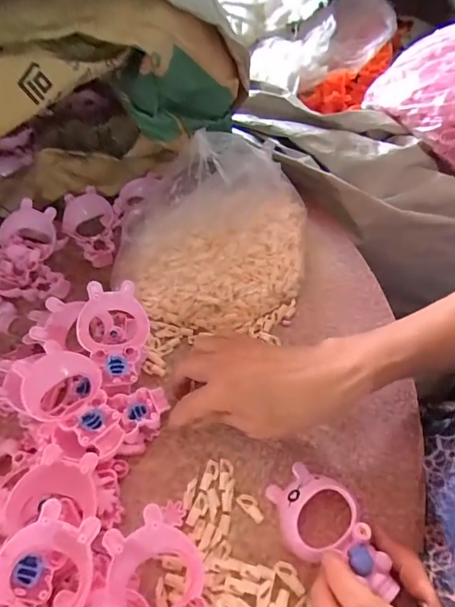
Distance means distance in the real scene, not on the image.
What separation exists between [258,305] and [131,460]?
7.48 inches

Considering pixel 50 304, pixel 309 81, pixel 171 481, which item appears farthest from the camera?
pixel 309 81

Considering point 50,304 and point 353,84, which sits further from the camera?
point 353,84

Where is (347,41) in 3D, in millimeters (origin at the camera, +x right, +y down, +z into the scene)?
(212, -462, 737)

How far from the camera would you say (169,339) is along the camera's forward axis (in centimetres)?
42.8

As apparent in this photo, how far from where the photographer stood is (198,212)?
1.489 feet

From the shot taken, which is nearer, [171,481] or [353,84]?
[171,481]

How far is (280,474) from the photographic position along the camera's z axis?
0.341m

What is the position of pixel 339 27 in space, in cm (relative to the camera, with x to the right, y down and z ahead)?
(20.0, -49.0, 74.3)

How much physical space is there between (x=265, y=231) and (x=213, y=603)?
34.3cm

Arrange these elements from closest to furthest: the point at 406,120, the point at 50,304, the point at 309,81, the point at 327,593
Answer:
the point at 327,593 < the point at 50,304 < the point at 406,120 < the point at 309,81

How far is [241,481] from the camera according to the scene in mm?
340

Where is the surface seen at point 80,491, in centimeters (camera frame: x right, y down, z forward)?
(-11.1, 14.3, 31.7)

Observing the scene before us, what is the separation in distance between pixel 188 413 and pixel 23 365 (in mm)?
145

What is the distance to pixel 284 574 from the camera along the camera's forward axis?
296 millimetres

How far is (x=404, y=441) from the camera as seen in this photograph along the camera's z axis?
14.01 inches

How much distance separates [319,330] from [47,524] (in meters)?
0.289

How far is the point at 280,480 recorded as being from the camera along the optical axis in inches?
13.28

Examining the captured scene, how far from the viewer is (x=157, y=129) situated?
1.705 feet

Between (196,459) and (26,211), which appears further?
(26,211)

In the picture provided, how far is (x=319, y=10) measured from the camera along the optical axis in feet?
2.467

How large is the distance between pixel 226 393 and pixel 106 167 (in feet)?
1.333

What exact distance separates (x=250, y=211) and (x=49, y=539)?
0.362 meters
